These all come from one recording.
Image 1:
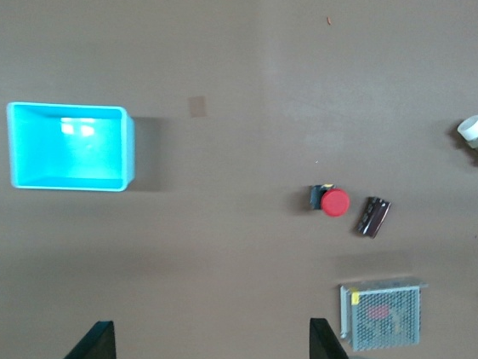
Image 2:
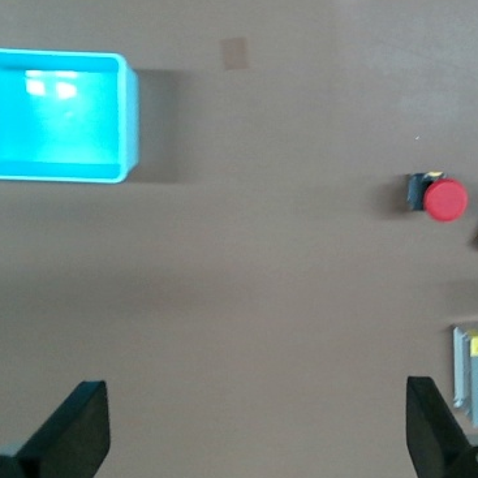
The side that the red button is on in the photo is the right.
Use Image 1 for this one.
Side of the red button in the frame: right.
